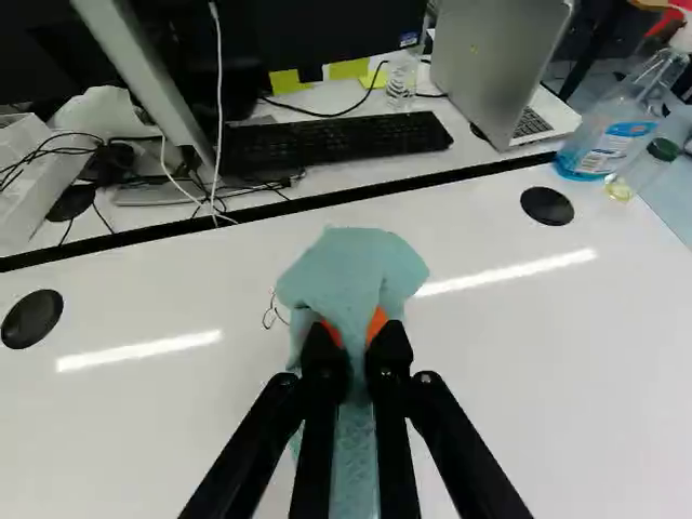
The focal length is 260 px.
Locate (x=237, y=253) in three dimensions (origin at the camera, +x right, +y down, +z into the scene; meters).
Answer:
(-0.184, -0.023, 0.403)

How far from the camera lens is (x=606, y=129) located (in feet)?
1.317

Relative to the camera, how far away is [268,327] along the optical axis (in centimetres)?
34.9

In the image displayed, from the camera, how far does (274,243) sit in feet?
1.363

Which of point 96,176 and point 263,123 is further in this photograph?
point 263,123

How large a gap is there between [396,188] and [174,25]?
39.4 centimetres

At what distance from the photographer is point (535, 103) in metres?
0.578

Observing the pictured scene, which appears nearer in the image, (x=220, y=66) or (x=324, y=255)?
(x=324, y=255)

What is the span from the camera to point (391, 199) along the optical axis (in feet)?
1.536

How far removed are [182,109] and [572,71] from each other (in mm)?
2522

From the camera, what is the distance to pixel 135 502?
0.255 meters

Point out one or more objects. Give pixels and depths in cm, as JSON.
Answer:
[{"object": "green towel", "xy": [351, 269], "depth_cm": 14.6}, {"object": "keyboard", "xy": [336, 144], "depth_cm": 48.8}, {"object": "laptop", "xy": [500, 66], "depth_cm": 44.8}]

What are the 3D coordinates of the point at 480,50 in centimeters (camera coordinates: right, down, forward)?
(23.4, -40.8, 47.6)

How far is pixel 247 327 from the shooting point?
349 millimetres

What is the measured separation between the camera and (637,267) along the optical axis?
0.399 meters

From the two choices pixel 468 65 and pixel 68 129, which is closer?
pixel 68 129

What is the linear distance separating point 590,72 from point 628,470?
3108 millimetres

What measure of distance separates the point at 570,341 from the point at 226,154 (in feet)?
2.059
